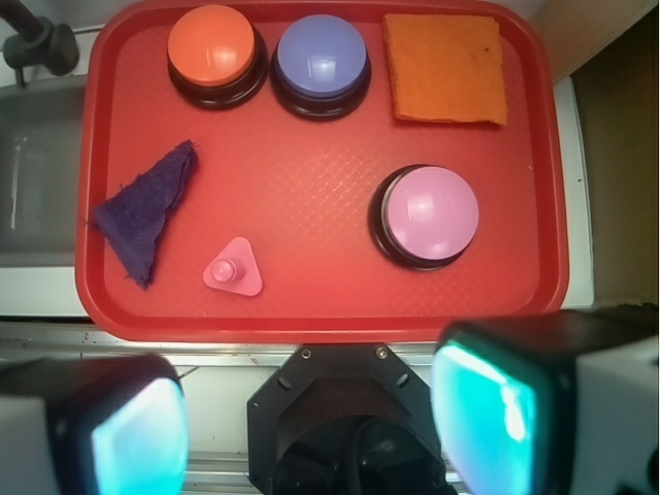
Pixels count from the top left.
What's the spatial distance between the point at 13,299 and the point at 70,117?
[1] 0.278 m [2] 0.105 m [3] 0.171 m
[3] 0.171 m
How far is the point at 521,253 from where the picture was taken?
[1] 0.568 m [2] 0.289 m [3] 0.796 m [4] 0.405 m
[2] 0.289 m
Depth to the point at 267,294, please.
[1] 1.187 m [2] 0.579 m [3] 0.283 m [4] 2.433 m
[3] 0.283 m
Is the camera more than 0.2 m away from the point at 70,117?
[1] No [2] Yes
[2] Yes
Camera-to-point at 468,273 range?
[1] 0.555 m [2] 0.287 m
[2] 0.287 m
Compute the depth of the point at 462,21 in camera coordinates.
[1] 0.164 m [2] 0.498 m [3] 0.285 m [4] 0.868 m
[3] 0.285 m
